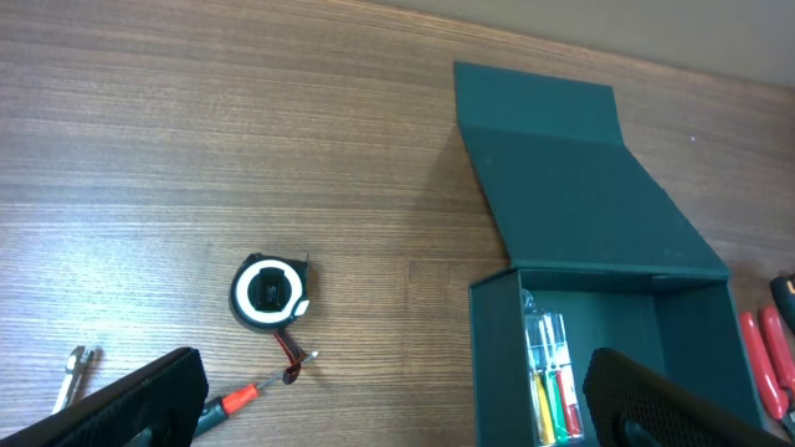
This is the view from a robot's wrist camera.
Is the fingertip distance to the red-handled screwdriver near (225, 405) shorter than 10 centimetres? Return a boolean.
False
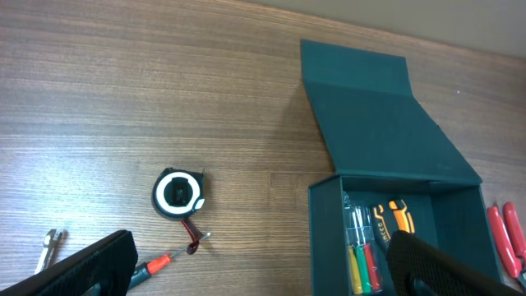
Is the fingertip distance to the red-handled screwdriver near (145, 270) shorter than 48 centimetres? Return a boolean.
True
